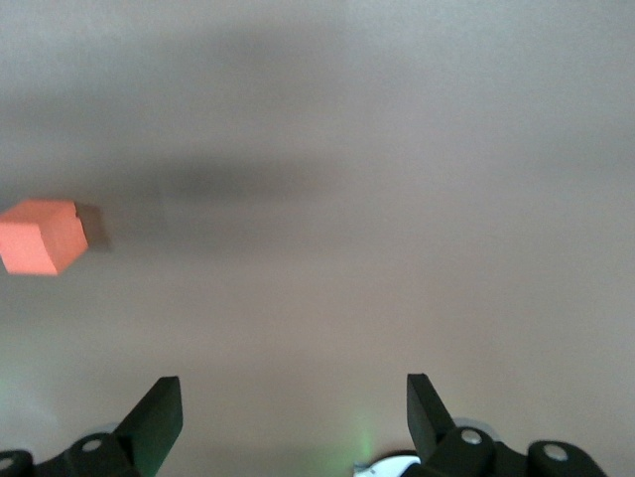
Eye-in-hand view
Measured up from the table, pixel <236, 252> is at zero centimetres.
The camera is thirty-nine centimetres above the table.
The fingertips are twenty-eight centimetres off the table.
